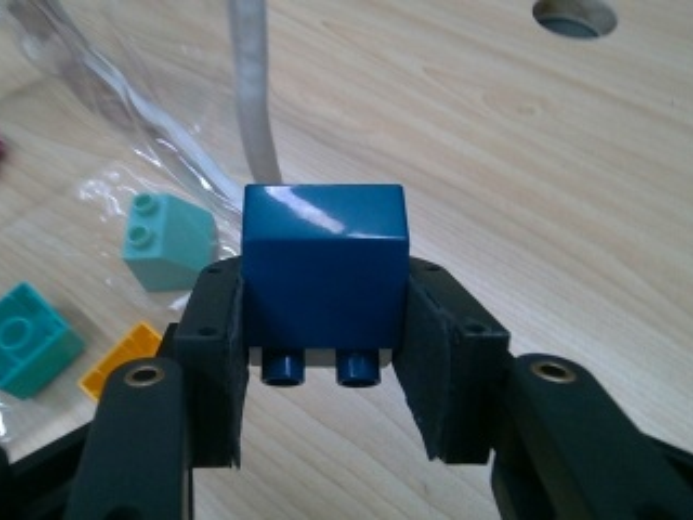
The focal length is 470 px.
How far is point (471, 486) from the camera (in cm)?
16.2
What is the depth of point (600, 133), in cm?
24.1
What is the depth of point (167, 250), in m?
0.186
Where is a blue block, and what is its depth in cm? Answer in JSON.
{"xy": [323, 274], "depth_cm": 9.1}
